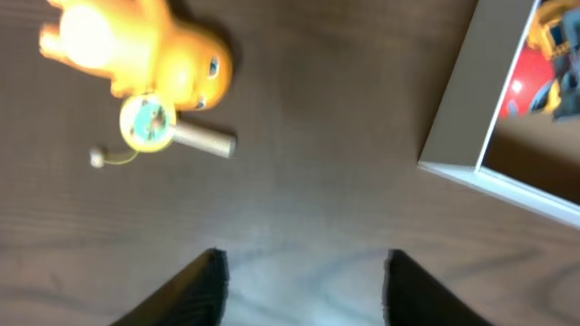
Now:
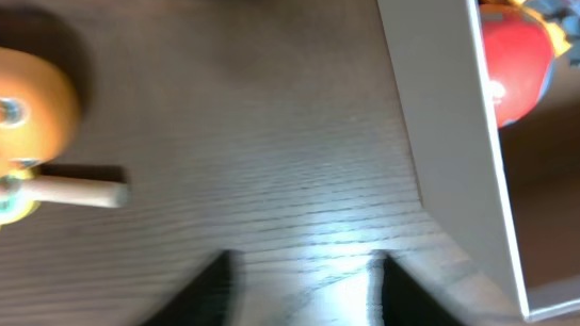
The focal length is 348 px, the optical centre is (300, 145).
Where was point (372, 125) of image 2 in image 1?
[410, 143]
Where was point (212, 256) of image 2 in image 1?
[278, 212]
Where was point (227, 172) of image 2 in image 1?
[306, 152]
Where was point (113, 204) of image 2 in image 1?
[227, 151]
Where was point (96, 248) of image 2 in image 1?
[197, 186]
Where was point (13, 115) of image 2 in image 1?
[213, 71]
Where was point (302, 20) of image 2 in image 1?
[378, 66]
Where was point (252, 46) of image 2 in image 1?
[343, 74]
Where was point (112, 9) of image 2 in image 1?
[263, 32]
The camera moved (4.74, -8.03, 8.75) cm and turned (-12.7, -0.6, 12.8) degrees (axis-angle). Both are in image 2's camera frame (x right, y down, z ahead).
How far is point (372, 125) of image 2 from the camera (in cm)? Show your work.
Match in image 1: (410, 143)
Lens distortion: small
Without the rotation = (410, 143) rotated by (12.7, 0.6, -12.8) degrees = (406, 39)
Parallax in y = 39 - 125 = -86 px
Pixels from centre = 39 - 145 = -106 px
Depth = (focal length · move down - pixels from centre · move ahead) / parallax = (348 · (-8.03) - (-106) · 8.75) / (-86) = (-2794.44 - (-927.5)) / (-86) = -1866.94 / (-86) = 21.7 cm
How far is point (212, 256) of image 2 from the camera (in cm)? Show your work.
Match in image 1: (278, 212)
Lens distortion: small
Without the rotation = (278, 212) rotated by (12.7, 0.6, -12.8) degrees = (289, 137)
Parallax in y = 137 - 256 = -119 px
Pixels from centre = 137 - 145 = -8 px
Depth = (focal length · move down - pixels from centre · move ahead) / parallax = (348 · (-8.03) - (-8) · 8.75) / (-119) = (-2794.44 - (-70)) / (-119) = -2724.44 / (-119) = 22.9 cm
